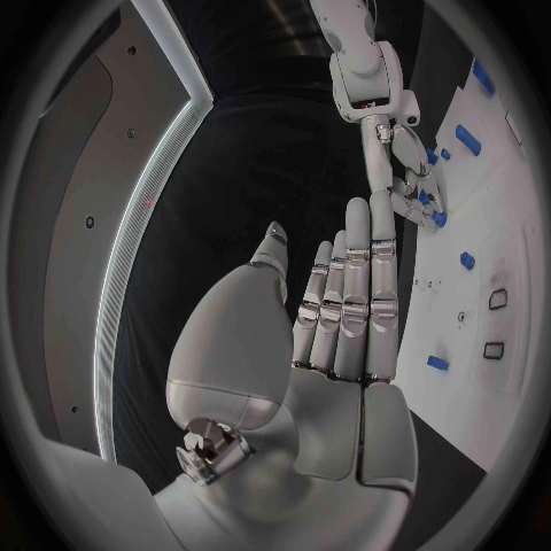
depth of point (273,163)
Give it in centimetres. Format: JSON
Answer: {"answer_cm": 69.8}
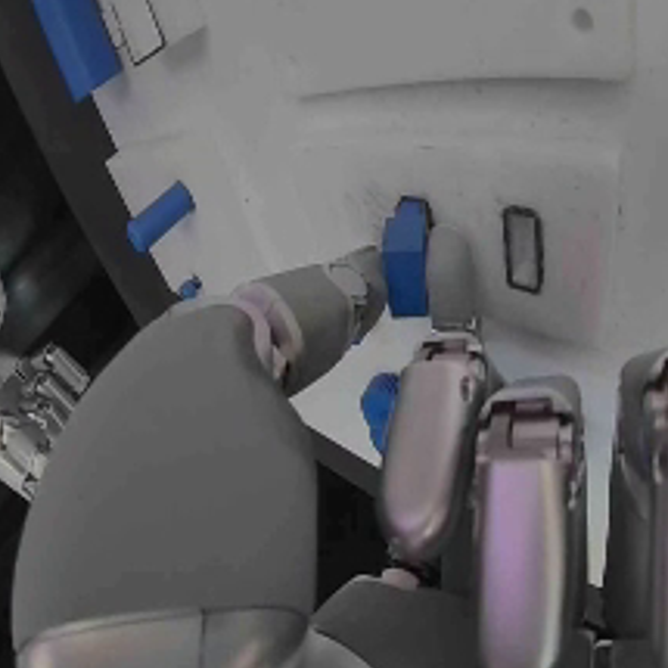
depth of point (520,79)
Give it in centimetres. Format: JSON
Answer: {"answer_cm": 9.7}
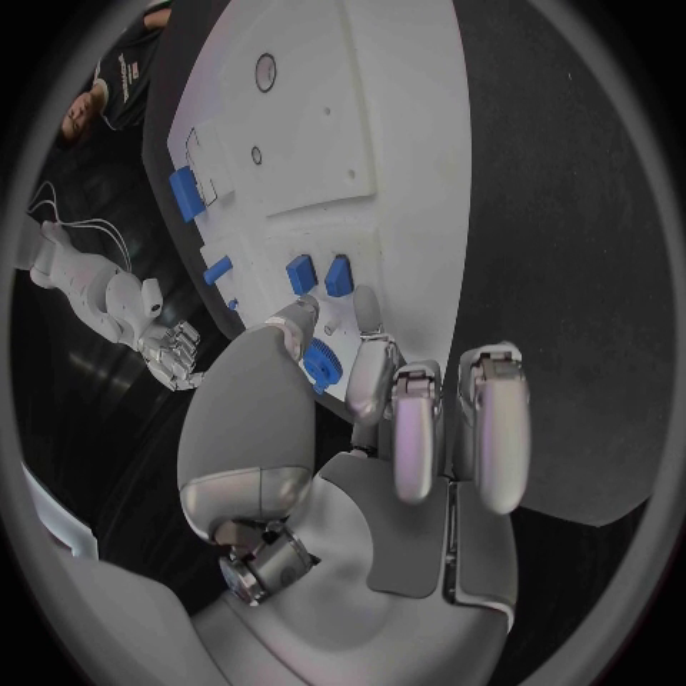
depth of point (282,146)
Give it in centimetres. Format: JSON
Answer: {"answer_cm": 10.0}
